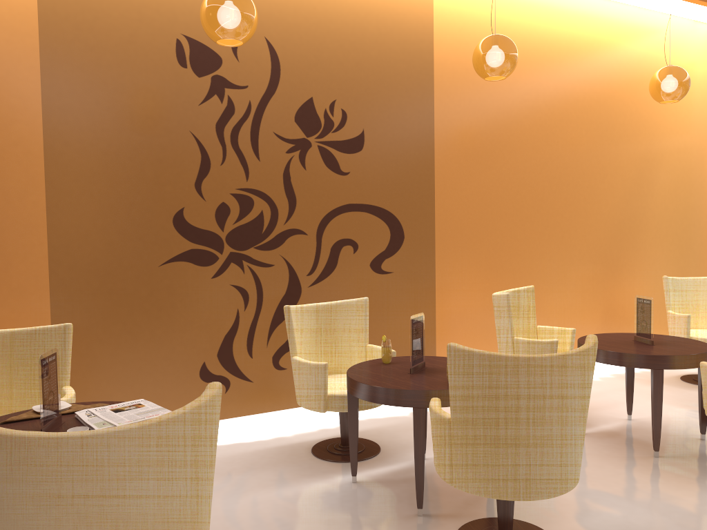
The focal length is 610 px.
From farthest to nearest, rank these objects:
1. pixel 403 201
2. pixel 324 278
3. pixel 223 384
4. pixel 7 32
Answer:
pixel 403 201
pixel 324 278
pixel 223 384
pixel 7 32

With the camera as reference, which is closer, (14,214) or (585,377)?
(585,377)

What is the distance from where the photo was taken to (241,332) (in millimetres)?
4661

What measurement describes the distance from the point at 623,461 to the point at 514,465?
1780 millimetres

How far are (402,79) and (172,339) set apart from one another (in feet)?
9.39

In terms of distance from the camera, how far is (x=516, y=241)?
5.92m

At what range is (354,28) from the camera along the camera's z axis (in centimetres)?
500

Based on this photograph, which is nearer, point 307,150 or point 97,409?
point 97,409

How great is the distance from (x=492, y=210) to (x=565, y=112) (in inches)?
53.7

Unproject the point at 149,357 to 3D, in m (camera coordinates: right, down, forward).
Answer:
(-1.45, 0.66, 4.35)

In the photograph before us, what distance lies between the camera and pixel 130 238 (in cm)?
425

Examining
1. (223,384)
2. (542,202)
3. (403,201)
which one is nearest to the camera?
(223,384)

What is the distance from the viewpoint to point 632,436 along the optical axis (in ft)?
14.5

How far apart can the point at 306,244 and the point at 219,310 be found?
2.80 ft

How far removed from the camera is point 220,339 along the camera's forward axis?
458 cm

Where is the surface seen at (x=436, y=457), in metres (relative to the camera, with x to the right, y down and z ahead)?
(0.39, 0.90, 2.87)

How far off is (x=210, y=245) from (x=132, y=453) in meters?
2.97

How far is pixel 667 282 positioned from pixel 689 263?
1.41 metres

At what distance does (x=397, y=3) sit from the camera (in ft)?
17.0

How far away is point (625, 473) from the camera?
3.74m

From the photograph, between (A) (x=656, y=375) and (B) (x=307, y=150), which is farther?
(B) (x=307, y=150)

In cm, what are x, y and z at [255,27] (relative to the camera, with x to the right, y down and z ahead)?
(-51, -124, 320)

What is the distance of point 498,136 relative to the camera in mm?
5758
